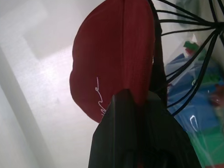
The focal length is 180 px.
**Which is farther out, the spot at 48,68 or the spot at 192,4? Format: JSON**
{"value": "spot at 48,68"}

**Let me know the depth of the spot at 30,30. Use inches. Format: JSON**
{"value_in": 29.9}

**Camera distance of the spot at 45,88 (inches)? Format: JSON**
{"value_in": 32.1}

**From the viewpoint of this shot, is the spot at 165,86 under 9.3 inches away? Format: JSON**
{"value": true}

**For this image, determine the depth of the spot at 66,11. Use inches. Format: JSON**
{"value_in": 27.6}

